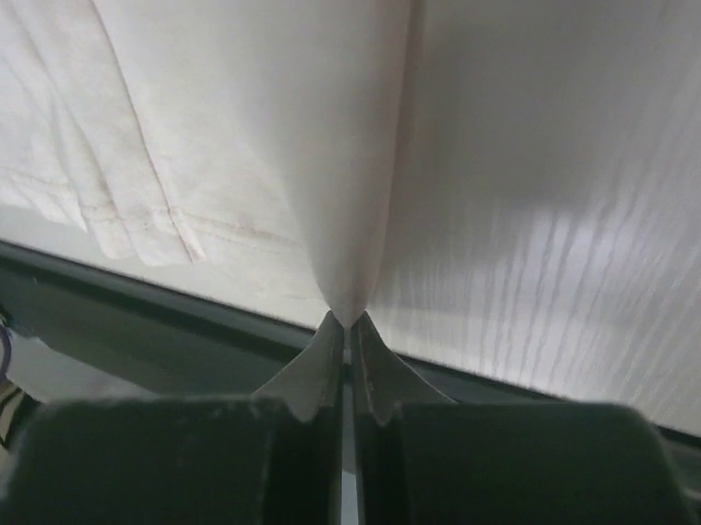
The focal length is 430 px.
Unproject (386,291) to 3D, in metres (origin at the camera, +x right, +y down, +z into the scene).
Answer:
(0.013, 0.010, 0.155)

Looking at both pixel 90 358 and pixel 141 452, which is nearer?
pixel 141 452

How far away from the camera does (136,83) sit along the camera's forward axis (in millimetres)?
134

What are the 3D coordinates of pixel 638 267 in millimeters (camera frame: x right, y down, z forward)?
(76, 1, 112)

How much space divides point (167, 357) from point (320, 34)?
245 mm

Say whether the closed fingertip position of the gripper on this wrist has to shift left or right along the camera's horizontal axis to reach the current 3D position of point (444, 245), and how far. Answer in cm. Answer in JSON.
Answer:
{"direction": "right", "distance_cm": 3.0}

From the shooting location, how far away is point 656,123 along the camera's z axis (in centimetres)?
8.9

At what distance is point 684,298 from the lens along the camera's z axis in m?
0.11

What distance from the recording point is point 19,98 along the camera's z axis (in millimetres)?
163

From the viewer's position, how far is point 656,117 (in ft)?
0.29

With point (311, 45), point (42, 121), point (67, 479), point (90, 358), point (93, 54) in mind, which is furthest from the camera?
point (90, 358)

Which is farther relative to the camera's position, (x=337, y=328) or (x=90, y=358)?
(x=90, y=358)

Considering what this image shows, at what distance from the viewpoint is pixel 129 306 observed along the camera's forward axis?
254 millimetres

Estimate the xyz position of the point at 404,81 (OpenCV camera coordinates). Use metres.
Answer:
(0.013, -0.043, 0.100)

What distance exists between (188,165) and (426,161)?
85 mm

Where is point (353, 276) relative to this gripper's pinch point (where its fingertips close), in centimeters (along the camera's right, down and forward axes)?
(0.2, -1.3, 0.2)

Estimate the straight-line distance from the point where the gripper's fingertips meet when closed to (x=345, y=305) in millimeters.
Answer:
3

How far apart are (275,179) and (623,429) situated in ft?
0.40

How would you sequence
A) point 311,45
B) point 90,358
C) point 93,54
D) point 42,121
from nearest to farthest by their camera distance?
point 311,45, point 93,54, point 42,121, point 90,358

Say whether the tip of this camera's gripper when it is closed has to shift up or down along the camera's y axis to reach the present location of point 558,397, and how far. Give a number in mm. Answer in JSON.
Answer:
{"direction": "down", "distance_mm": 32}

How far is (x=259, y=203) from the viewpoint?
14.9 centimetres

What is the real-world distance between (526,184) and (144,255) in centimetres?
16.8

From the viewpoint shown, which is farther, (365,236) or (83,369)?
(83,369)

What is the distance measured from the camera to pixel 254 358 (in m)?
0.24

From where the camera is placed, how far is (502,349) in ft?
0.50
